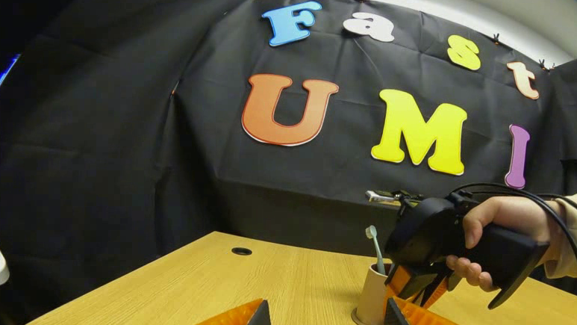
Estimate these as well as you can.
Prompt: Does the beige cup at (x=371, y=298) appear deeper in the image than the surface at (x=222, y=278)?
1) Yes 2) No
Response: 2

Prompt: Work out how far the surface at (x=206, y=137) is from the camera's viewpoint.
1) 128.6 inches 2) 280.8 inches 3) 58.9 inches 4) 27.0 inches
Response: 4

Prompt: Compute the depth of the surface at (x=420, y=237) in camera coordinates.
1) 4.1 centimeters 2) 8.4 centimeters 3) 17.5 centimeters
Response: 3

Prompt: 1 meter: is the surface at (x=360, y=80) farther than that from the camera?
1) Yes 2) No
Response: 2

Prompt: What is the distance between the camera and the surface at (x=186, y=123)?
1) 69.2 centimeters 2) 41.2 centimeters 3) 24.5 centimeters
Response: 1

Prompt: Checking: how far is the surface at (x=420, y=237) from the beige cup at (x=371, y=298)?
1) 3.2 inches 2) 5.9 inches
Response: 2

